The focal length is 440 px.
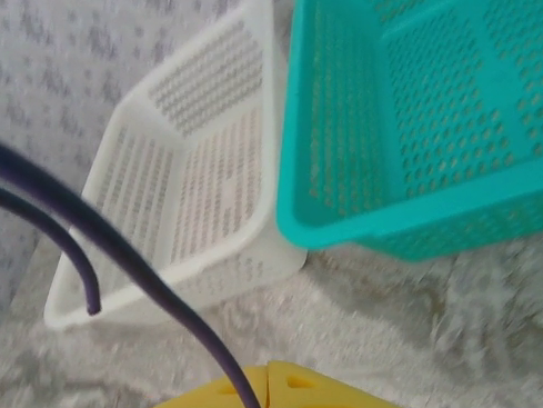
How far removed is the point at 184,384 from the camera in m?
0.38

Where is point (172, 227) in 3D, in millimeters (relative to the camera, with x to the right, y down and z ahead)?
(-120, 28, 523)

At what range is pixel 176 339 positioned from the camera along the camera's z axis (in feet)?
1.39

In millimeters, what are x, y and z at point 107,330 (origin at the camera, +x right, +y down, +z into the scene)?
(-196, 151, 506)

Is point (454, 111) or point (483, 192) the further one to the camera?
point (454, 111)

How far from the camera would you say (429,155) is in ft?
1.16

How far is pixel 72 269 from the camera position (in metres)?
0.42

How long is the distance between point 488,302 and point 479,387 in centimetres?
5.1

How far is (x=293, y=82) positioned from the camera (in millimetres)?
335

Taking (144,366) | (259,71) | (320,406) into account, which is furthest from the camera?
(259,71)

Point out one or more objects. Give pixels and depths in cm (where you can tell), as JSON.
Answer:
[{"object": "thin dark purple-blue cable", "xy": [128, 254]}, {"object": "teal basket", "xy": [415, 220], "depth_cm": 20.5}]

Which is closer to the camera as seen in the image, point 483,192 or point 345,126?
point 483,192

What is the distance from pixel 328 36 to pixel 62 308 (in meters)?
0.35

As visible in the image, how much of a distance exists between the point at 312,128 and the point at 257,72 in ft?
0.85

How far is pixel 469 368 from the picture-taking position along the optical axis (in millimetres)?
252

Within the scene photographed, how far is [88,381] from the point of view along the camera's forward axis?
47.3 centimetres

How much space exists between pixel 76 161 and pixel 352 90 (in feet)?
1.92

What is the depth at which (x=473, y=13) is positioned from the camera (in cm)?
41.0
